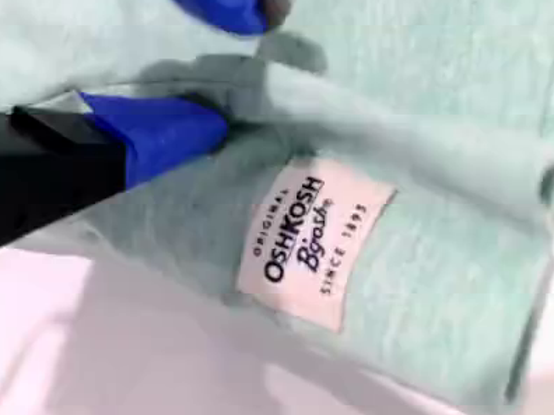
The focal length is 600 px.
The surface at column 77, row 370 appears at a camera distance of 14.7 centimeters.
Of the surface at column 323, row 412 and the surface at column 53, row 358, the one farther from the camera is the surface at column 53, row 358.
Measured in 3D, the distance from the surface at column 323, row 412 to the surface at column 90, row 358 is 6.2 centimeters.
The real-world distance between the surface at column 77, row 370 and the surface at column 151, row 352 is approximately 2.4 centimeters.
